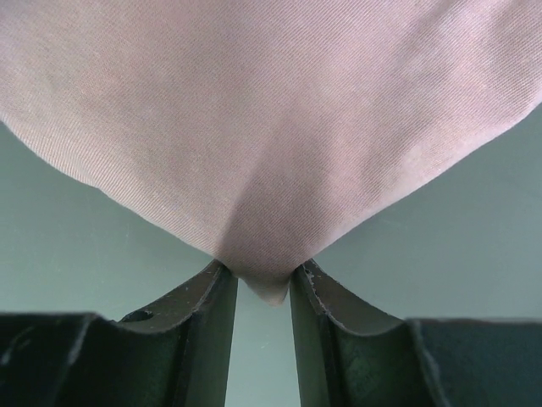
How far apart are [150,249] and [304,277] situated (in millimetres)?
81

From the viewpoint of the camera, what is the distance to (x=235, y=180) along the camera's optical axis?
0.109 m

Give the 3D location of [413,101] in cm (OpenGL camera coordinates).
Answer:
(4.4, 3.2, -10.1)

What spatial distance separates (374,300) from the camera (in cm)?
17.0

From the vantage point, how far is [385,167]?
0.355 feet

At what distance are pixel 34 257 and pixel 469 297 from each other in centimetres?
21.5

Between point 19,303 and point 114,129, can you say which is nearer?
point 114,129

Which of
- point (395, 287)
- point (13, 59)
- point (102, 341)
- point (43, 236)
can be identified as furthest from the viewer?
point (395, 287)

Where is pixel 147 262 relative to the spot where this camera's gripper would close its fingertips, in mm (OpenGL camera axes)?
(-54, -6, -5)

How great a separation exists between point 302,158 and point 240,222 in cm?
3.0

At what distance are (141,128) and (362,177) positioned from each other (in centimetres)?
7.2

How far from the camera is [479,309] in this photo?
177mm

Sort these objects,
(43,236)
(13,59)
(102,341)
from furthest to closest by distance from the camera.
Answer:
(43,236) → (13,59) → (102,341)

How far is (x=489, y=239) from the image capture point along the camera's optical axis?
0.521 feet

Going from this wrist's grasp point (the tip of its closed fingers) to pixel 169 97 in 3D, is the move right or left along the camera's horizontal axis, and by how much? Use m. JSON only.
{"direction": "left", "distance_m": 0.027}

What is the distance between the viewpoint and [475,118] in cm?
10.2

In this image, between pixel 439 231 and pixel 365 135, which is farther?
pixel 439 231

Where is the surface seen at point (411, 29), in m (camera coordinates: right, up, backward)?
(0.040, 0.050, -0.093)

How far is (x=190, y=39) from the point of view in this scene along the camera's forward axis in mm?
93

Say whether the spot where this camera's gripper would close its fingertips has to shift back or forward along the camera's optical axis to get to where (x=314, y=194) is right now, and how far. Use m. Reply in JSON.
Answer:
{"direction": "back", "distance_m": 0.038}

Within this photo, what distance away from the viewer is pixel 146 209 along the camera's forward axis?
110 millimetres

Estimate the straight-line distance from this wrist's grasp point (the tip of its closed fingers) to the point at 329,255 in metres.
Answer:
0.033

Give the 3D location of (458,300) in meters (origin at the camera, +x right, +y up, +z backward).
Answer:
(0.099, -0.050, -0.173)

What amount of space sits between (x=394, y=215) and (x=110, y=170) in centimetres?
11.7

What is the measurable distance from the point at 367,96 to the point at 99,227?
4.80 inches

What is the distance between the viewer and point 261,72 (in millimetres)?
96

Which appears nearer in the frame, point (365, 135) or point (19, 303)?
point (365, 135)
